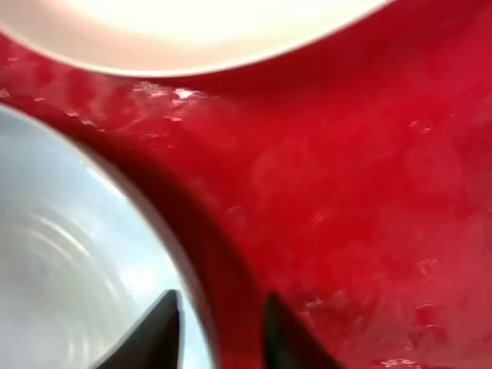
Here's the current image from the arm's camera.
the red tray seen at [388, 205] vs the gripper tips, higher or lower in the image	higher
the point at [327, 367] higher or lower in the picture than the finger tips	lower
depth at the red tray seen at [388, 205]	8.9 cm
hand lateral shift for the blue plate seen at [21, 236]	left 7.5 cm
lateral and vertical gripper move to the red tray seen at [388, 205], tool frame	right 4.5 cm, up 2.9 cm
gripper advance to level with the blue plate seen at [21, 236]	3.2 cm
